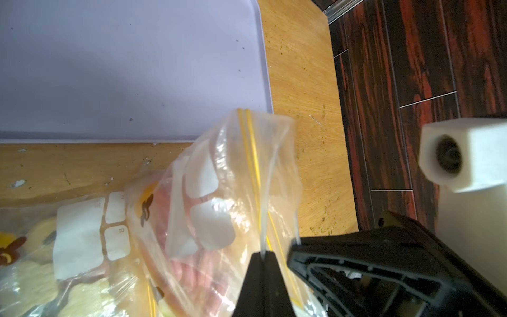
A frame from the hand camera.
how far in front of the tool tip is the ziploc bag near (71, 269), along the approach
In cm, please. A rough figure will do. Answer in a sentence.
For the fingertips to be even with the ziploc bag near (71, 269), the arm must advance 2 centimetres.
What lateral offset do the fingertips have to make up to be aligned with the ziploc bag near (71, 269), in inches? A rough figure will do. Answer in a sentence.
The lateral move that lines the hand up with the ziploc bag near (71, 269) is 6 inches to the left.
